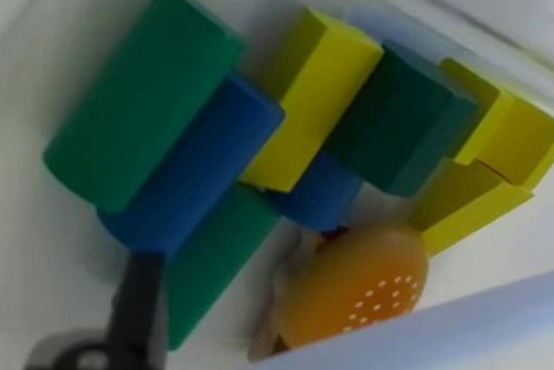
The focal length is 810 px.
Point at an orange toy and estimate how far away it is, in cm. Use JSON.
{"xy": [359, 283], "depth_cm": 31.4}
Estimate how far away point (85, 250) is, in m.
0.274
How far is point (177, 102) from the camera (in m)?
0.212
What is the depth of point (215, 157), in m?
0.235
